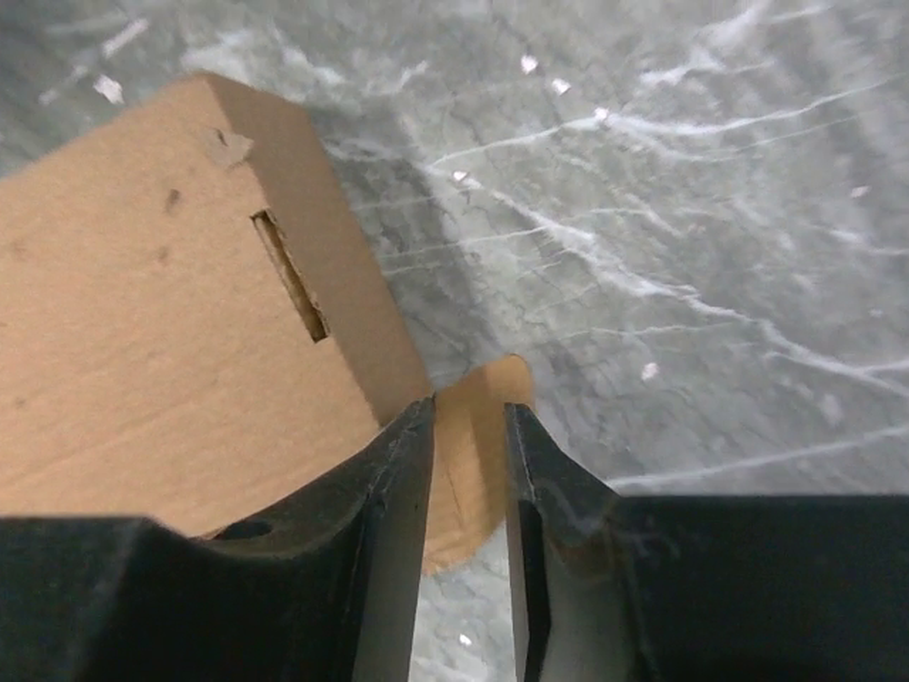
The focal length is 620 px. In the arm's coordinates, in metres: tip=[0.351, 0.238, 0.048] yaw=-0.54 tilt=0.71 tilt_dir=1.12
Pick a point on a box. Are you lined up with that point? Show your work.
Box: pixel (152, 355)
Where the gripper would land if lowered straight down: (480, 390)
Error right in the image ≈ -0.069 m
Error up in the image ≈ 0.017 m
Image right, in the arm's axes = (cos(yaw), sin(yaw)) = (cos(-0.54), sin(-0.54)) = (0.858, -0.514)
Image up, in the arm's axes = (-sin(yaw), cos(yaw)) = (0.514, 0.858)
Move = error right × image right + error up × image up = -0.069 × (0.858, -0.514) + 0.017 × (0.514, 0.858) = (-0.050, 0.050) m
New position = tip + move = (0.351, 0.238) + (-0.050, 0.050) = (0.301, 0.288) m
Length of the move = √((-0.050)² + 0.050²) = 0.071 m
Lined up (within 0.02 m)? 0.071 ≥ 0.02, so no
